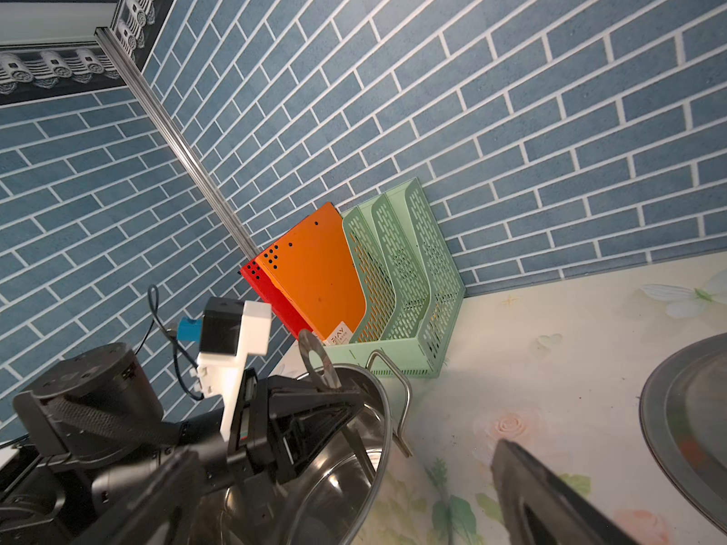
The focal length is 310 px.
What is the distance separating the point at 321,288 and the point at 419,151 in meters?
0.337

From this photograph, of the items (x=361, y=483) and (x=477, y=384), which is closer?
(x=361, y=483)

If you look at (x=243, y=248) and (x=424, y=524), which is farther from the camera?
(x=243, y=248)

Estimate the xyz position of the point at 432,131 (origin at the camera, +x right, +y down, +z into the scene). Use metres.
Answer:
(0.130, -0.251, 0.609)

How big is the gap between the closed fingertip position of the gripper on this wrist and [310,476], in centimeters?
41.5

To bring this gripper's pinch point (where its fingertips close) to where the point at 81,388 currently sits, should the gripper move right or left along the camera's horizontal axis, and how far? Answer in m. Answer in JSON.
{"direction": "left", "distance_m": 0.186}

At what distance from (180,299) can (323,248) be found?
440 mm

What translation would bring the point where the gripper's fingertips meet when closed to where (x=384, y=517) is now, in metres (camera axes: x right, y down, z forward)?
(0.024, 0.139, 0.161)

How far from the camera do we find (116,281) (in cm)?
69.2

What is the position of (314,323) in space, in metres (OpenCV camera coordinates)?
(-0.108, 0.105, 0.661)

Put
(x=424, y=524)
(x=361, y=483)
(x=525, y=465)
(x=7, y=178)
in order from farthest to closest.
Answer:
(x=7, y=178) → (x=361, y=483) → (x=424, y=524) → (x=525, y=465)

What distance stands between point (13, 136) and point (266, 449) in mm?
872

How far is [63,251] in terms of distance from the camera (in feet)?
2.051

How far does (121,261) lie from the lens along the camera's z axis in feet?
2.325

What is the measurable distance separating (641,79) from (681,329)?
0.316 meters

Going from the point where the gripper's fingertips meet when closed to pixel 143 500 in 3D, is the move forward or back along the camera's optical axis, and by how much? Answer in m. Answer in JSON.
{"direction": "back", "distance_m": 0.029}

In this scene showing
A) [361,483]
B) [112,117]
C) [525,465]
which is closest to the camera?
[525,465]

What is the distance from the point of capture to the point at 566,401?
0.423 m

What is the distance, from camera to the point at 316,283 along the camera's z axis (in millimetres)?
682

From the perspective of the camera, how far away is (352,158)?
701 mm

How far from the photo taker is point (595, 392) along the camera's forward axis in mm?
416

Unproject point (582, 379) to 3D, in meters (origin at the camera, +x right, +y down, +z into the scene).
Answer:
(0.296, 0.136, 0.439)

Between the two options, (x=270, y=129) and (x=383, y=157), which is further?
(x=270, y=129)

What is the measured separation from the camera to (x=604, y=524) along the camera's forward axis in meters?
0.065

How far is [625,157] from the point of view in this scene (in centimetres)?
50.4

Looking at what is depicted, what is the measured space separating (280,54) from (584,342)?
73.8 centimetres

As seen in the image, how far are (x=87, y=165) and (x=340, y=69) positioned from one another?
640 millimetres
